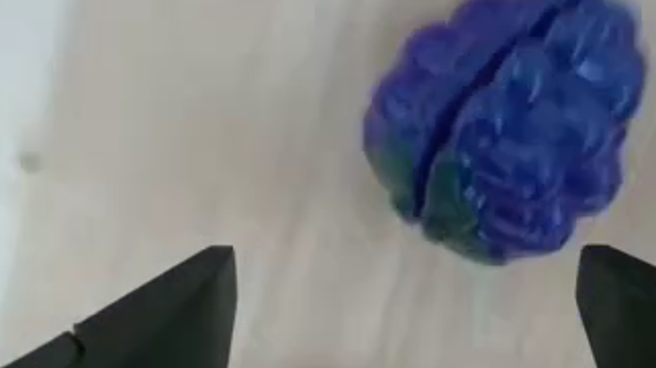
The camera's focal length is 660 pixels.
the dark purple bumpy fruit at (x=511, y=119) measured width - 5.8 centimeters.
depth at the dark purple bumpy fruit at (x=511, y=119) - 11.5 centimeters.
